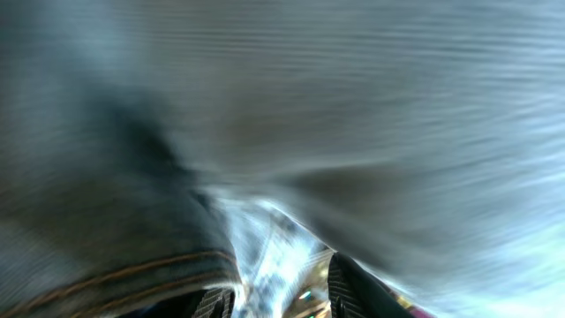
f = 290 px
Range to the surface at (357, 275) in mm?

About 72 millimetres from the camera.

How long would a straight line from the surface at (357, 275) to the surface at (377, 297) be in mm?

Roughly 10 millimetres in a straight line.

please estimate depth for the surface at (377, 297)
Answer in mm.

It's roughly 62 millimetres from the lens.

